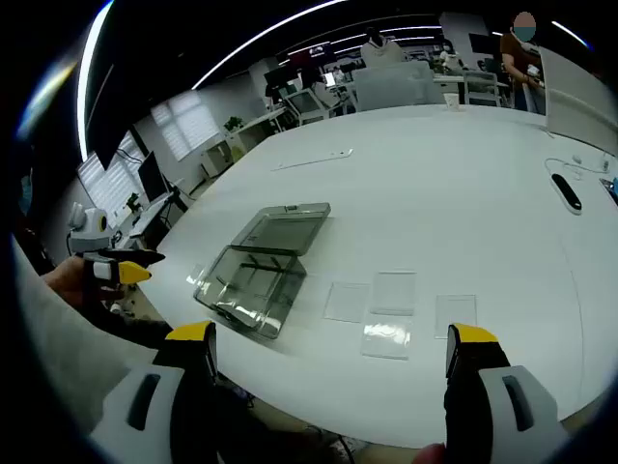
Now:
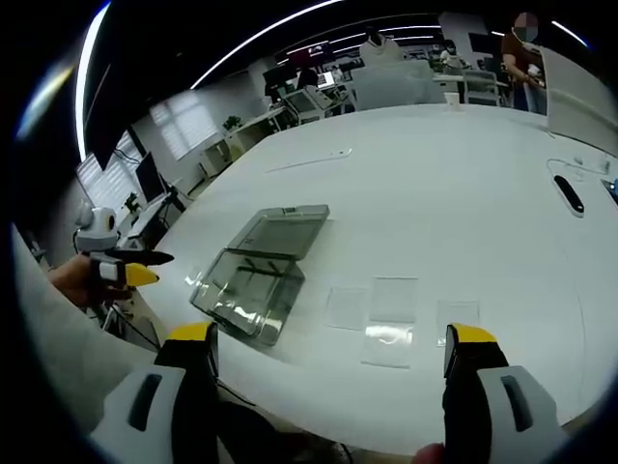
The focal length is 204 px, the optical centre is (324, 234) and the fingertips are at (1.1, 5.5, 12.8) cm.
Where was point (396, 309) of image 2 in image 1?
[395, 303]
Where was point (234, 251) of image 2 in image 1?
[237, 248]
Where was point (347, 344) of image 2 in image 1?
[347, 337]
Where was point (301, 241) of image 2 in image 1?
[303, 237]
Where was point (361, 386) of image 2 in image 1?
[361, 377]
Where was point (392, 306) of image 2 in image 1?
[391, 300]
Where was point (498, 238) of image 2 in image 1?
[496, 235]
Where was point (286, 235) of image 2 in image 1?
[288, 232]
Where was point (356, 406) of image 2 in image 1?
[357, 397]
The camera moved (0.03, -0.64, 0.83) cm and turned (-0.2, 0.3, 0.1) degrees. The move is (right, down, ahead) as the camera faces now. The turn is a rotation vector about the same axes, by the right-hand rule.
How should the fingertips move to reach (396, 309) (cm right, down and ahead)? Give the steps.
In image 1: (395, 303)
Lens distortion: small
Corrected for the turn = (395, 303) rotated by (0.2, -0.3, -0.1) degrees = (394, 302)
Disparity in y = 302 - 309 = -7 px, too small to triangulate
Depth by eye ~ 21.0 cm
Right of the camera ~ 8.1 cm
Down from the camera ~ 8.5 cm
Offset = (right, down, depth) - fingertips = (8.1, 8.5, 21.0) - (1.1, 5.5, 12.8) = (7.0, 3.0, 8.2) cm
Is that point where the fingertips would close? no
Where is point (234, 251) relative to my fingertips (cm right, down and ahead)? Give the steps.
In image 1: (237, 248)
Lens distortion: small
Corrected for the turn = (237, 248) rotated by (0.2, -0.3, -0.1) degrees = (236, 247)
Disparity in y = 247 - 251 = -4 px, too small to triangulate
Depth by eye ~ 32.2 cm
Right of the camera ~ -15.5 cm
Down from the camera ~ 2.9 cm
Offset = (right, down, depth) - fingertips = (-15.5, 2.9, 32.2) - (1.1, 5.5, 12.8) = (-16.6, -2.6, 19.4) cm
Is that point where the fingertips would close? no
